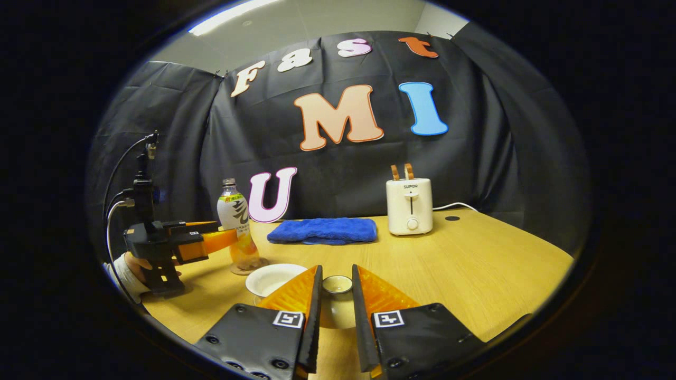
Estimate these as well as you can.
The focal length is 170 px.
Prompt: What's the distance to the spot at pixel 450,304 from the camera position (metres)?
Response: Around 0.149 metres.

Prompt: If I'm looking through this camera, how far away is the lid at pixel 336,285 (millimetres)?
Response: Around 128 millimetres.

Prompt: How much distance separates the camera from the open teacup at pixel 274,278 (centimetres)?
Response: Around 20.4 centimetres.

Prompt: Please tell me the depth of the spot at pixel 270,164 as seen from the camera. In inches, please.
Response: Around 33.1 inches.

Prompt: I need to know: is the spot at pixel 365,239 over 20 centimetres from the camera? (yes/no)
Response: Yes.

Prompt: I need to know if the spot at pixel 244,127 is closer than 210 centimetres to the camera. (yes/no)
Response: Yes.

